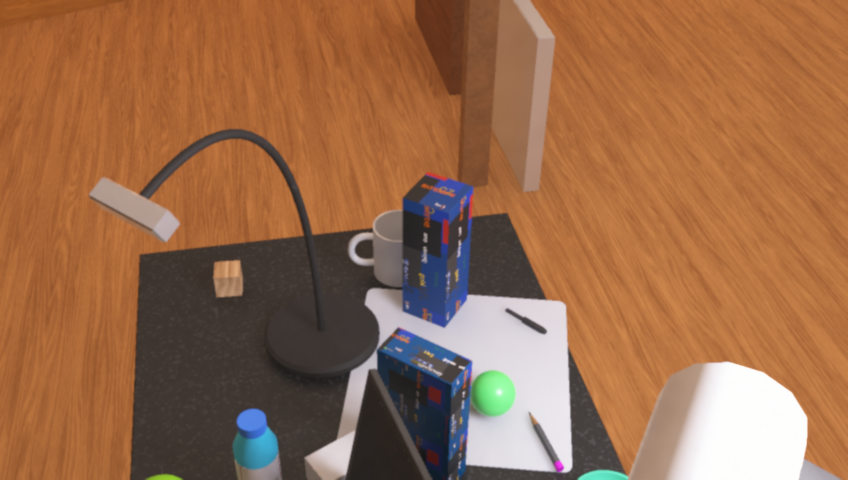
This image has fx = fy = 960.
<question>Quick one: depth of the box near column 436, row 248? Tell me briefly.</question>
<answer>Around 1.23 meters.</answer>
<question>I'd like the distance from the camera to the bottle near column 256, row 448. Tell me briefly.</question>
<answer>About 1.01 meters.</answer>
<question>How far does the surface at column 419, row 234 lie from the point of view of this shot? Tell me briefly.</question>
<answer>That's 1.23 meters.</answer>
<question>Which is closer: the surface at column 297, row 305, the pencil near column 546, row 444? Tell me briefly.</question>
<answer>The nearer one is the pencil near column 546, row 444.</answer>
<question>Check whether the distance from the camera to the surface at column 434, row 297 is below 2 meters. Yes or no?</question>
<answer>yes</answer>
<question>Range to the surface at column 470, row 7? Tell me briefly.</question>
<answer>It's 2.66 meters away.</answer>
<question>What's the z-distance of the surface at column 577, row 255 from the camera? Tell me briefly.</question>
<answer>Approximately 2.78 meters.</answer>
<question>At what distance from the camera does the surface at column 422, row 61 appear? Tell me briefly.</question>
<answer>Estimated at 3.70 meters.</answer>
